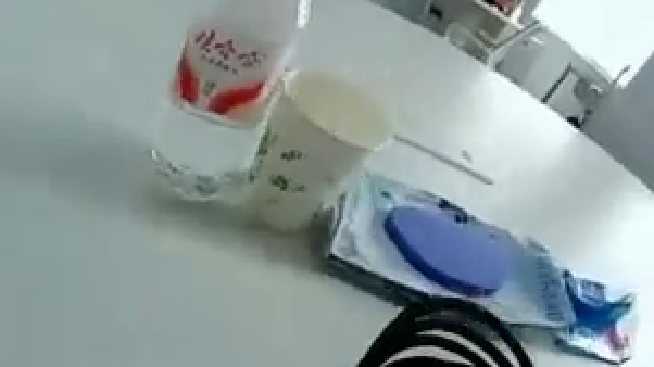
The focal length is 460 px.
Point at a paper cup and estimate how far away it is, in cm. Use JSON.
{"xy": [335, 133], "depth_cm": 24.6}
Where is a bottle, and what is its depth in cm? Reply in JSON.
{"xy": [237, 46], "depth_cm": 19.3}
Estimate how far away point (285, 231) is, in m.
0.286
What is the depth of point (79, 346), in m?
0.173
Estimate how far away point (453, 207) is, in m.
0.397
